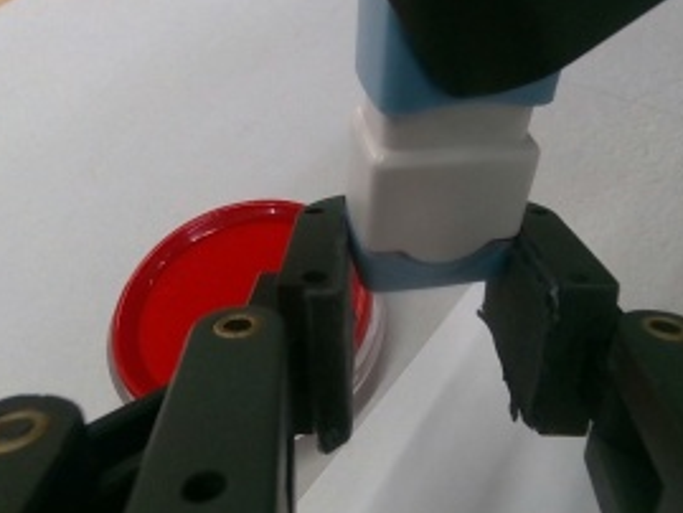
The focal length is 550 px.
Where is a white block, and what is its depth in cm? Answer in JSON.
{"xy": [445, 163], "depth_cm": 8.6}
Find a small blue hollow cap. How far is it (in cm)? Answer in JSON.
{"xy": [404, 92], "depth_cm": 7.9}
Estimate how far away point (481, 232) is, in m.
0.094
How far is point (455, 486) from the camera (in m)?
0.136
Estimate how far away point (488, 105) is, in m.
0.083
